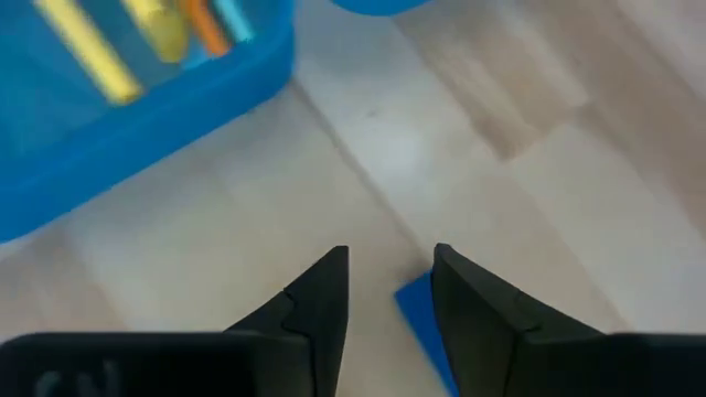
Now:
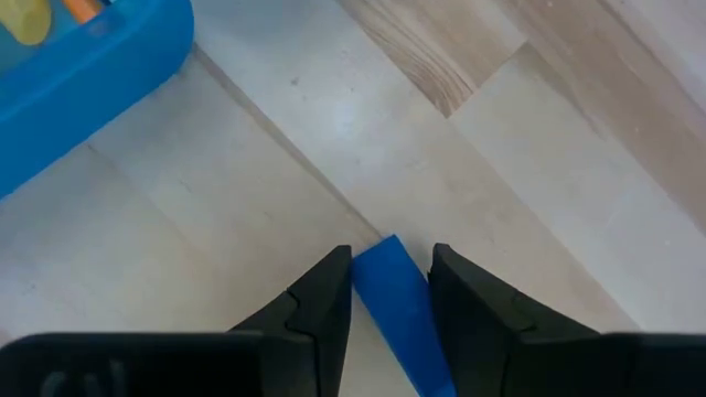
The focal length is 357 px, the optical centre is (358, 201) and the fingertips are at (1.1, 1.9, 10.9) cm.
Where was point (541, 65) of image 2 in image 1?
[600, 124]
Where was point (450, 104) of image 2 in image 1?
[507, 148]
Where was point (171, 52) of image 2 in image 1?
[271, 82]
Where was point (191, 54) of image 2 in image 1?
[288, 84]
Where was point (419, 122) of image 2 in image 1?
[474, 160]
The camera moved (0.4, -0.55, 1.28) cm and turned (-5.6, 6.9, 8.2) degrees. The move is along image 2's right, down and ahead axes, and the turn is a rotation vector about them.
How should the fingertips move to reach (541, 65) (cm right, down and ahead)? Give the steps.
Match in image 1: (600, 124)
Lens distortion: small
Without the rotation = (600, 124) rotated by (5.6, -6.9, -8.2) degrees = (533, 63)
Disparity in x = 533 - 541 = -8 px, too small to triangulate
Depth ~ 12.6 cm
Right of the camera = (x - centre x) * depth / focal length = (541 - 358) * 12.6 / 357 = 6.5 cm
Down from the camera = (y - centre y) * depth / focal length = (65 - 201) * 12.6 / 357 = -4.8 cm
Offset = (right, down, depth) - fingertips = (6.5, -4.8, 12.6) - (1.1, 1.9, 10.9) = (5.4, -6.7, 1.7) cm
Is that point where the fingertips would close? no
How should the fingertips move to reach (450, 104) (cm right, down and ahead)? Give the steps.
Match in image 1: (507, 148)
Lens distortion: small
Without the rotation = (507, 148) rotated by (5.6, -6.9, -8.2) degrees = (450, 97)
Disparity in y = 97 - 104 = -7 px, too small to triangulate
Depth ~ 12.1 cm
Right of the camera = (x - centre x) * depth / focal length = (450 - 358) * 12.1 / 357 = 3.1 cm
Down from the camera = (y - centre y) * depth / focal length = (104 - 201) * 12.1 / 357 = -3.3 cm
Offset = (right, down, depth) - fingertips = (3.1, -3.3, 12.1) - (1.1, 1.9, 10.9) = (2.0, -5.2, 1.2) cm
Is that point where the fingertips would close? no
